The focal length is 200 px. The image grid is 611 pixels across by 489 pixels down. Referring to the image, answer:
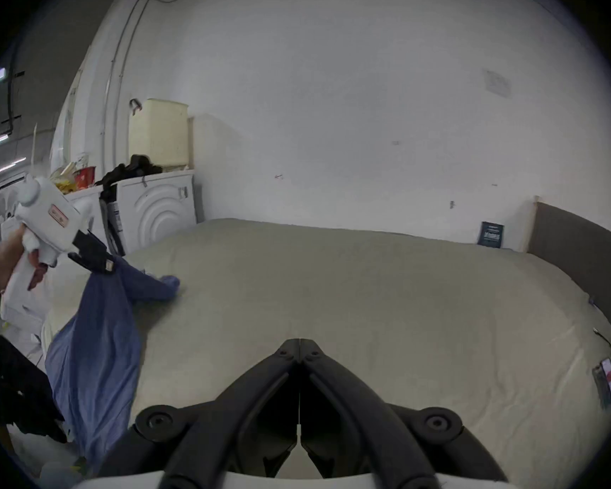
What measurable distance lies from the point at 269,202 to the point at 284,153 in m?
0.307

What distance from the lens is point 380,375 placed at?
25.4cm

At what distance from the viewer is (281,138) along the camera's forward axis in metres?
1.046

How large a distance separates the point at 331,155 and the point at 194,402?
1.103 metres

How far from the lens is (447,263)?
0.633 m

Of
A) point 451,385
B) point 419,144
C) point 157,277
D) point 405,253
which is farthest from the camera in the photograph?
point 419,144

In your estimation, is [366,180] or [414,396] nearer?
[414,396]

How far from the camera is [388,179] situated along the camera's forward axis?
955 millimetres

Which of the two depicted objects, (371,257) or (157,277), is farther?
(371,257)

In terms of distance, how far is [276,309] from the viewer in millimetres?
424

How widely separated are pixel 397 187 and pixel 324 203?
0.404 meters

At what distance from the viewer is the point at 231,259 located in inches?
27.02

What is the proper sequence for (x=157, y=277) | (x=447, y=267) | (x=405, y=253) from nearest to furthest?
(x=157, y=277)
(x=447, y=267)
(x=405, y=253)

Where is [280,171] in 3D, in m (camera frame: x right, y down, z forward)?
(-0.144, -0.424, 1.112)

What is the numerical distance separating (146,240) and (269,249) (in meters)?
0.743

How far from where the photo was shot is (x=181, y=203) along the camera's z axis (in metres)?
1.137

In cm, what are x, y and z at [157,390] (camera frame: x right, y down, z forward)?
(-23.0, 22.4, 19.9)

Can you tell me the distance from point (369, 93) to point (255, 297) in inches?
42.77

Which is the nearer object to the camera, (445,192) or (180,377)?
(180,377)

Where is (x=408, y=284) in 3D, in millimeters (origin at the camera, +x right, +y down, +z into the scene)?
(288, 110, 507)

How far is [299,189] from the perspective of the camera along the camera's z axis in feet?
3.660

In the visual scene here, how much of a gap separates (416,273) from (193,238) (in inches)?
39.34

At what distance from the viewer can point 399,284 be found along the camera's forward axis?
51.2 cm
